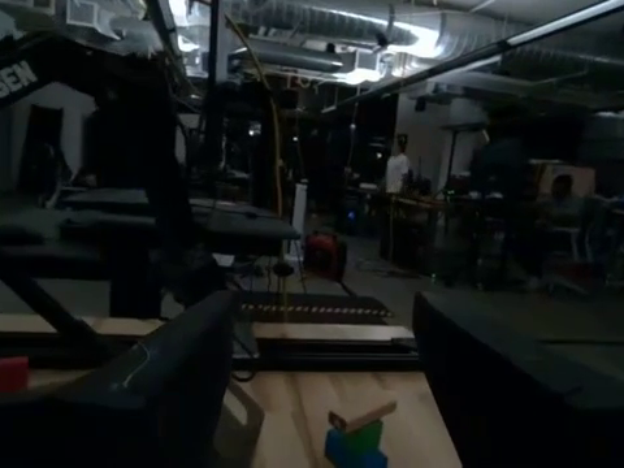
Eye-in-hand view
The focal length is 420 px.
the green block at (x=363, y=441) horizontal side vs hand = right
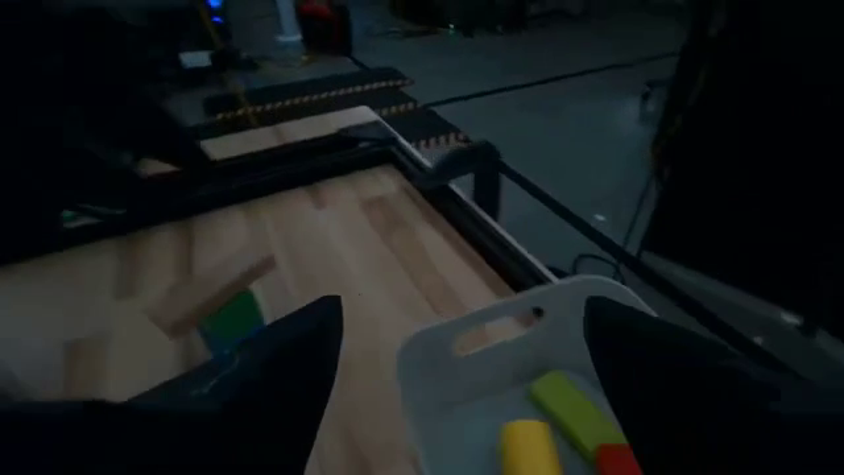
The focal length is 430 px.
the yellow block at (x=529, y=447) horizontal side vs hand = right
